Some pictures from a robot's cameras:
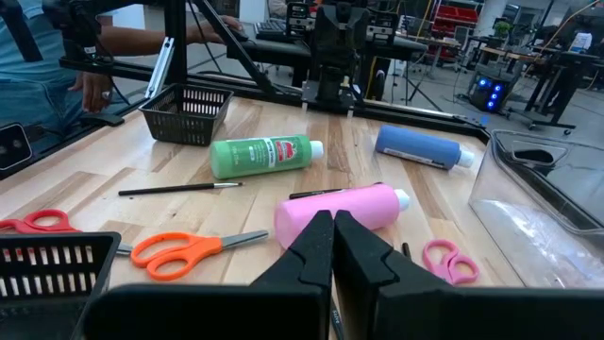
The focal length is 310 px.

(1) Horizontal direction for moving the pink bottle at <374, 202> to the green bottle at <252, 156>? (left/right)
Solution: left
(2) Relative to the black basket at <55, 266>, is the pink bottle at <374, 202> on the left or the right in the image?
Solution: right
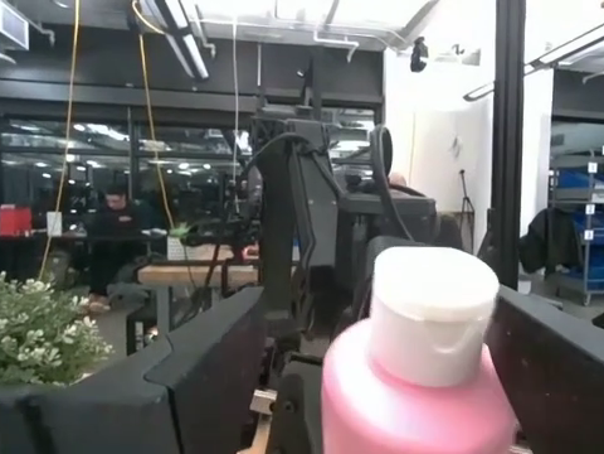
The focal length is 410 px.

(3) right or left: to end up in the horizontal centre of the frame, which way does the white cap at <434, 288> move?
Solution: left
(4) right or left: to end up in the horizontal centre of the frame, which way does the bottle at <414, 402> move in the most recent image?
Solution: left
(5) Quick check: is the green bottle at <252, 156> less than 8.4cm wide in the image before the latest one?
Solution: yes
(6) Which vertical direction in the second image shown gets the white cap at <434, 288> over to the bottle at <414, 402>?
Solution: down
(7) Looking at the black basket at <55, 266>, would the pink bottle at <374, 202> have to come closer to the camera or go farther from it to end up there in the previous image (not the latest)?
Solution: closer
